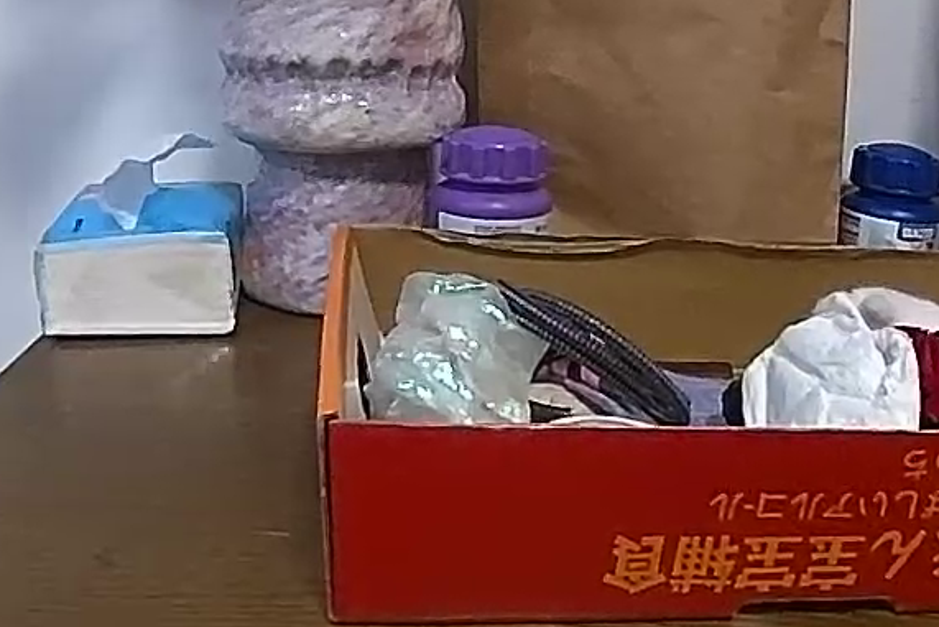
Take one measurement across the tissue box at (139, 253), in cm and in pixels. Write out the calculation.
Actual size ≈ 6.7 cm
Edges: (138, 206), (141, 336)
Apparent size = √((141 - 138)² + (336 - 206)²) = 130 px
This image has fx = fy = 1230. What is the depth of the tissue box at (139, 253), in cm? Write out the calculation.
Depth = focal length × actual size / apparent size = 1230 × 6.7 / 130 = 63.4 cm
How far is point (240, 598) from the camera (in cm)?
39.5
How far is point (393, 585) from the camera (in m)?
0.38
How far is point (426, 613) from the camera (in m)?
0.38
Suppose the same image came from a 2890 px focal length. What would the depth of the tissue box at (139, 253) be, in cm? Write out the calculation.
Depth = focal length × actual size / apparent size = 2890 × 6.7 / 130 = 148.9 cm
